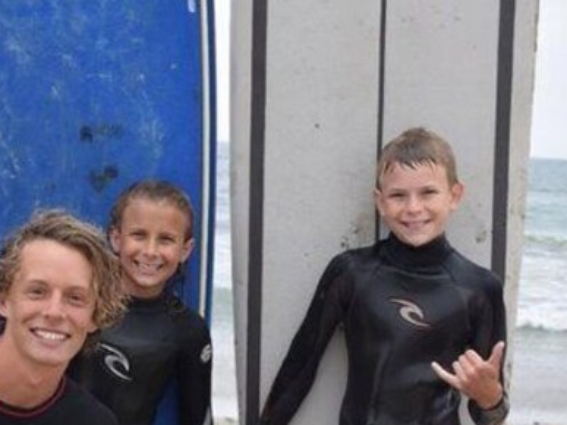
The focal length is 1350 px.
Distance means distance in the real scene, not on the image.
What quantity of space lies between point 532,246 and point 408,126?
518 inches

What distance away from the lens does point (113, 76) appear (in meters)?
3.11

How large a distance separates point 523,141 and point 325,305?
62 cm

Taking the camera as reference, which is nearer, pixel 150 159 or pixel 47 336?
pixel 47 336

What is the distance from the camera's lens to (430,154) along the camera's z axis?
2739 mm

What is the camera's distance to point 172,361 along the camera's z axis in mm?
2710

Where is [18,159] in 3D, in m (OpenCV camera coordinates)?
(-0.61, -0.12, 3.10)

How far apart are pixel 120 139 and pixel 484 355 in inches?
37.6

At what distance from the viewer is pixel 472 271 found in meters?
2.75

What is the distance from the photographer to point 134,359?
2655 mm

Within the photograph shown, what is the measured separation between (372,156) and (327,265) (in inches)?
10.9

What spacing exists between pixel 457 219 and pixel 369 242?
20cm

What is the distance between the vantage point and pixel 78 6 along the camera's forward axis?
10.3 ft

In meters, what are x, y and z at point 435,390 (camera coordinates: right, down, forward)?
(0.30, 0.35, 2.72)

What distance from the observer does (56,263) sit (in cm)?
202

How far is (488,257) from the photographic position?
302 centimetres

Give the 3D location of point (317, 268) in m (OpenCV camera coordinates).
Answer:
(0.07, 0.12, 3.00)

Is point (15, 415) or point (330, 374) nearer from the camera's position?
point (15, 415)

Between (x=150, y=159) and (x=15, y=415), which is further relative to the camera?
(x=150, y=159)

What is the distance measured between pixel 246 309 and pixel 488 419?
2.04 feet

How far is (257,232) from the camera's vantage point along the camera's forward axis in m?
3.02
